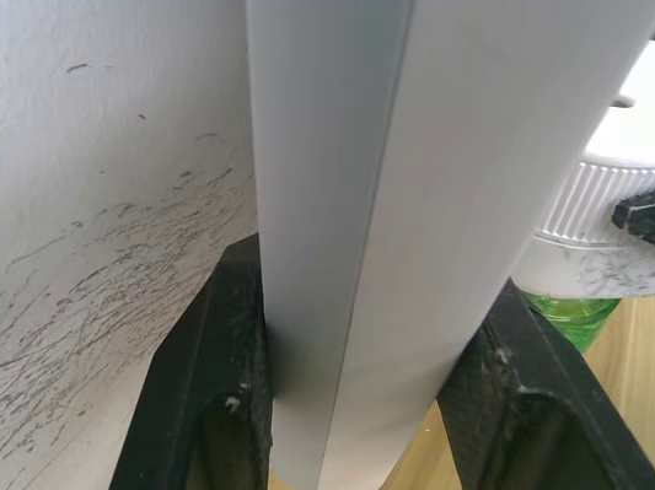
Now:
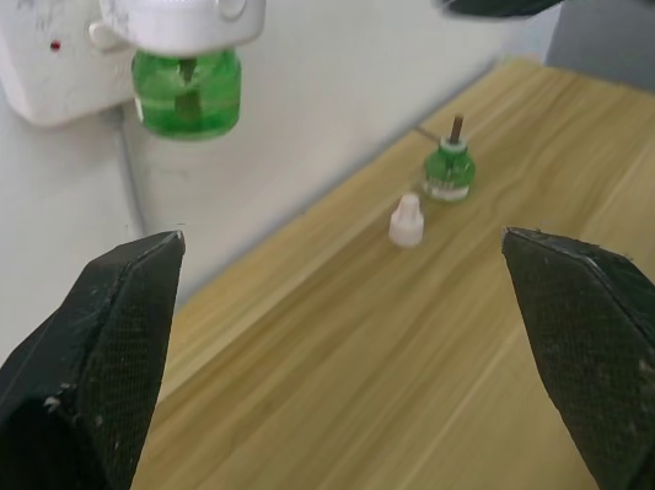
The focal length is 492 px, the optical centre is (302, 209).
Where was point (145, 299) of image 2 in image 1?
on the gripper
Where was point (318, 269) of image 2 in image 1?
hidden
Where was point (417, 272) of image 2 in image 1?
hidden
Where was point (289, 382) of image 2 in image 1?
out of view
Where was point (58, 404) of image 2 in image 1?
on the gripper
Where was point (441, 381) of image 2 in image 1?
out of view
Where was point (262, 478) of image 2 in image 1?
out of view
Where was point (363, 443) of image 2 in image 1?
out of view
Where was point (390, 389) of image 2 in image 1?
out of view
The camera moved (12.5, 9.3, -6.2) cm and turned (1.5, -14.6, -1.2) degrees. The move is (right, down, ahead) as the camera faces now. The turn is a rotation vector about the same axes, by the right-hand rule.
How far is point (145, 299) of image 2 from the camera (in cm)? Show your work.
Match in image 1: it moves with the camera, so can't triangulate
Depth ~ 7.8 cm
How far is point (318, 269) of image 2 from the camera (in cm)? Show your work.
Match in image 1: hidden, so can't triangulate
Depth ~ 39.1 cm
